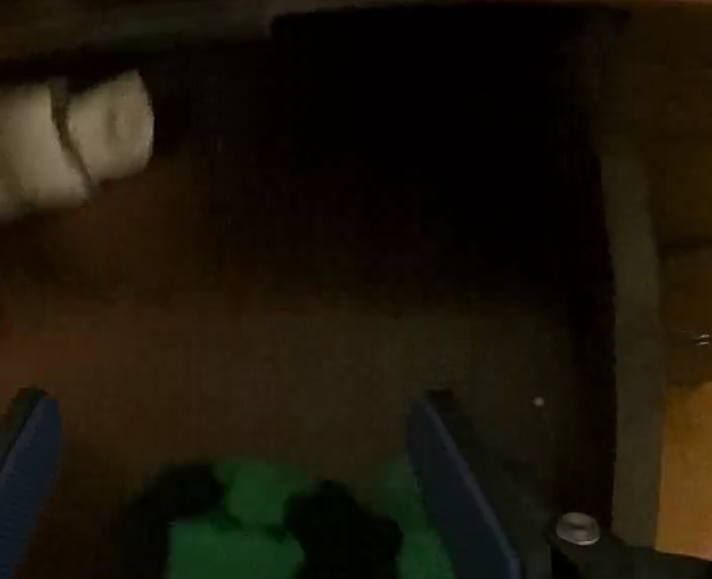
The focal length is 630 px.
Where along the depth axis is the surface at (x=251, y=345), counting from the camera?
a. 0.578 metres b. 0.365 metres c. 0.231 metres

c. 0.231 metres

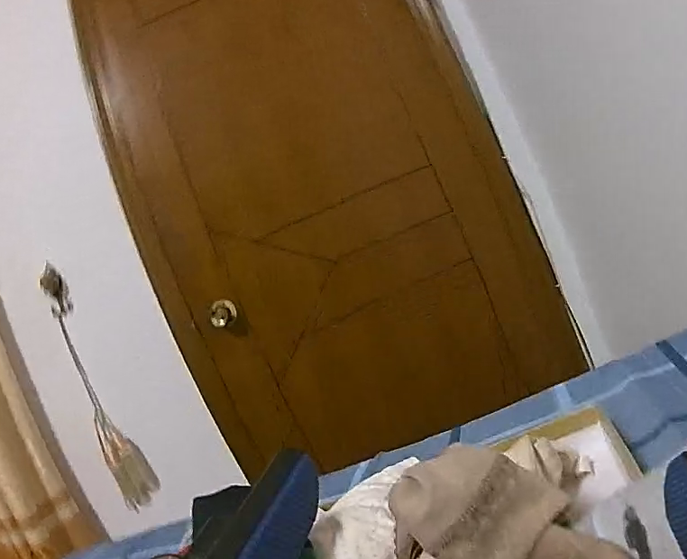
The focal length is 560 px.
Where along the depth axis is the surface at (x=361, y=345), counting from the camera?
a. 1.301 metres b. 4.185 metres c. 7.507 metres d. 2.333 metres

a. 1.301 metres

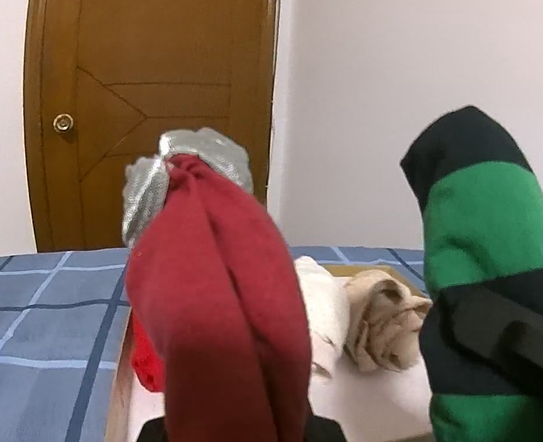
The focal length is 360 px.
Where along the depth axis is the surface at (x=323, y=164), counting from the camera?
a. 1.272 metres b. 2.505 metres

a. 1.272 metres

